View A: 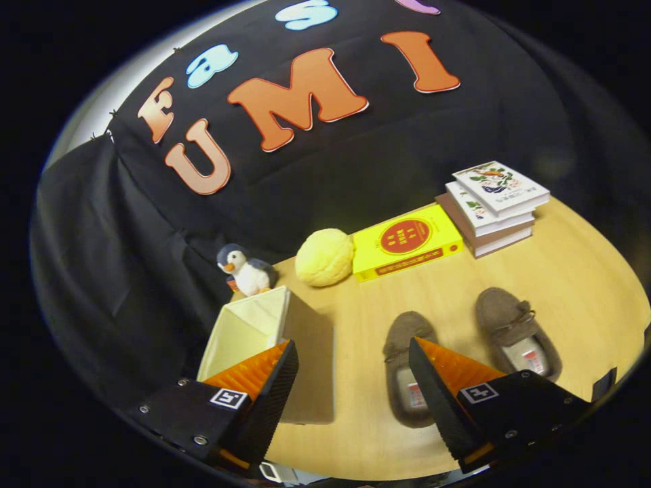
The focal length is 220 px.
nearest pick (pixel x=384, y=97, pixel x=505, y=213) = Pixel x=505, y=213.
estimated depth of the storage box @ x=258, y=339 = 0.46 m.
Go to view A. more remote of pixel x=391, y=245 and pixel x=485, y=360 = Pixel x=391, y=245.
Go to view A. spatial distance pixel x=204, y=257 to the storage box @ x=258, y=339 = 0.69 m.
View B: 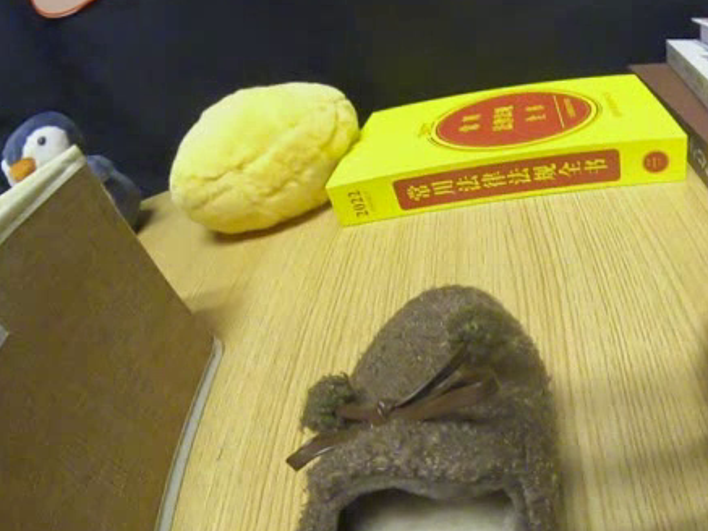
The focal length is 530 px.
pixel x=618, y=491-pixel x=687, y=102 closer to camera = Pixel x=618, y=491.
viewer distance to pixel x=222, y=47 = 0.64 m.
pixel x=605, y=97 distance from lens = 0.40 m.
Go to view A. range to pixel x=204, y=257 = 0.97 m.
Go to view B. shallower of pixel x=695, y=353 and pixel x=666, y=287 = Pixel x=695, y=353.
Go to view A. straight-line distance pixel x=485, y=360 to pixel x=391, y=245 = 0.35 m.
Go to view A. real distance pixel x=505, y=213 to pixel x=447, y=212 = 0.17 m.
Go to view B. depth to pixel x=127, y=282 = 0.27 m.
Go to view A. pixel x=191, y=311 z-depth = 0.93 m.
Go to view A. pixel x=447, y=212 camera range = 0.49 m.
